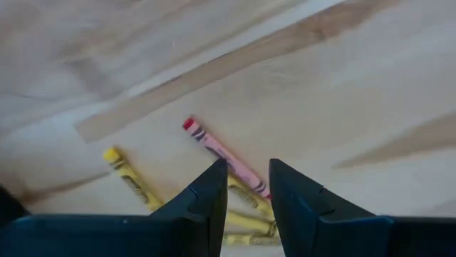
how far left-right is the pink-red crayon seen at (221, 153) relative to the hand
left: 0.6 inches

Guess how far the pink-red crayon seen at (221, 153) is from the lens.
approximately 6.5 inches

